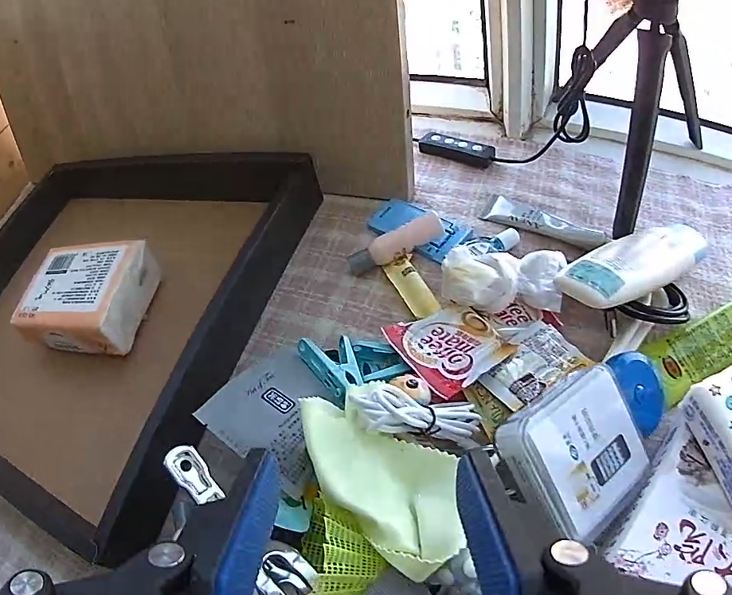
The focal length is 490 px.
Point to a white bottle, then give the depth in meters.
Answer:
[636, 265], 0.255 meters

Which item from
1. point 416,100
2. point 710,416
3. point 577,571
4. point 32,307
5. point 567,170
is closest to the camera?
point 577,571

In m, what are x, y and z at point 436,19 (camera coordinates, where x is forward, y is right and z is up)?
(0.420, 0.067, 0.272)

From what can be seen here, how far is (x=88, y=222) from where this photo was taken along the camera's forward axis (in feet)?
1.546

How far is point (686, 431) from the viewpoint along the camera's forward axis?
205mm

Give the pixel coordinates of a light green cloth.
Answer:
[389,488]

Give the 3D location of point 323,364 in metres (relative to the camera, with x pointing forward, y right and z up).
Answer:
(0.267, -0.023, -0.037)

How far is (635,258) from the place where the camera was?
259mm

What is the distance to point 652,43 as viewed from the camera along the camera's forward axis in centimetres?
25.3

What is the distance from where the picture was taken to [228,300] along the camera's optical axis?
0.996 ft

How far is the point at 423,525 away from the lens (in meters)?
0.183

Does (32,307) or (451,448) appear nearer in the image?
(451,448)

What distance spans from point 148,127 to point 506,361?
1.306ft

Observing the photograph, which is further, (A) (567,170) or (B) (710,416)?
(A) (567,170)

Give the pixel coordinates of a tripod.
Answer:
(652, 66)

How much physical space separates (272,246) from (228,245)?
71 millimetres

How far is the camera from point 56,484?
28.2cm

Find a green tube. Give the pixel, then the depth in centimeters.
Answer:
(724,329), 26.2 centimeters

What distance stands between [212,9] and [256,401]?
30.7cm

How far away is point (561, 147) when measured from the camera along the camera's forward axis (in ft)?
1.353

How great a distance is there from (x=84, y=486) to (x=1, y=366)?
185mm
